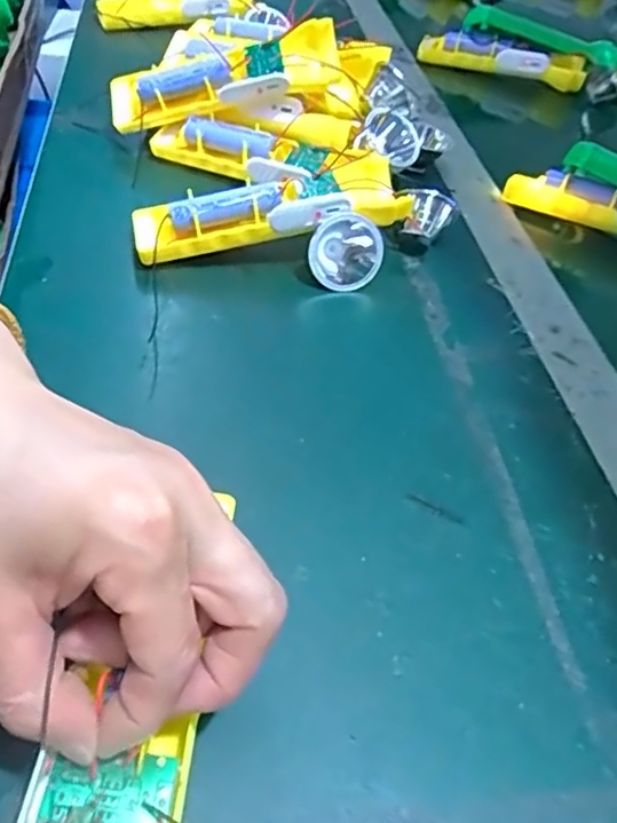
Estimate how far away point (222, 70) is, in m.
0.45
